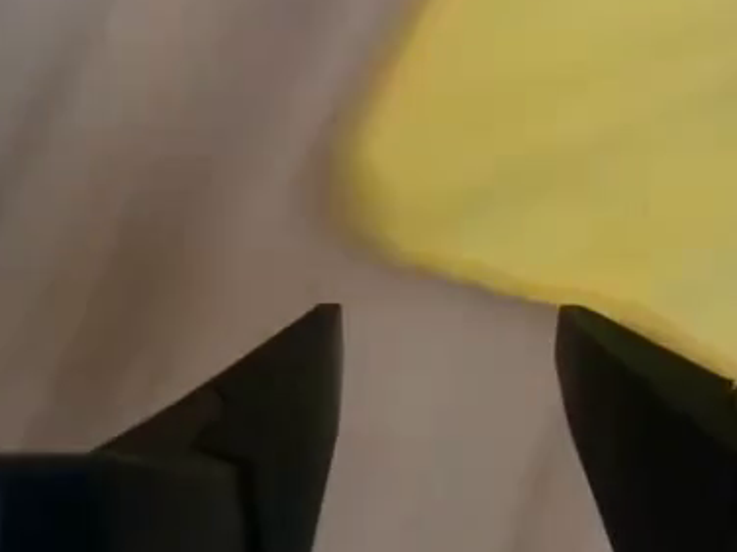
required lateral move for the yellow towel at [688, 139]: Right
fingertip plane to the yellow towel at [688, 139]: 11.5 centimetres
